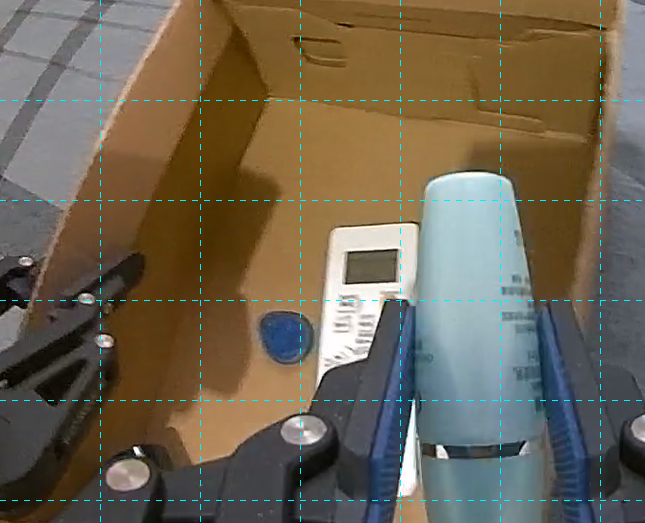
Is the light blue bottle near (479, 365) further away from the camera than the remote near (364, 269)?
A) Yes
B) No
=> B) No
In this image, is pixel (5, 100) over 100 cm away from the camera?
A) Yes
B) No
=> B) No
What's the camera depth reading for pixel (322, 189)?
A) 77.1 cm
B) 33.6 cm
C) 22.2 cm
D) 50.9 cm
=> B) 33.6 cm
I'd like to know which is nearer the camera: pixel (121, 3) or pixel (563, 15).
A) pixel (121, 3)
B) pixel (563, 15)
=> B) pixel (563, 15)
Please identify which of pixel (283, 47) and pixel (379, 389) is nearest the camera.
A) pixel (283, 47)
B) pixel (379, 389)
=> B) pixel (379, 389)
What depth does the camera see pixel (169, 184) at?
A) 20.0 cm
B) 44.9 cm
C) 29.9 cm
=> C) 29.9 cm
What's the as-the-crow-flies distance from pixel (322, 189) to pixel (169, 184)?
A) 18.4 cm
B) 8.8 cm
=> B) 8.8 cm
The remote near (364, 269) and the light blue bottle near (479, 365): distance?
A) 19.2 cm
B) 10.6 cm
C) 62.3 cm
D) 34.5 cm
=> A) 19.2 cm
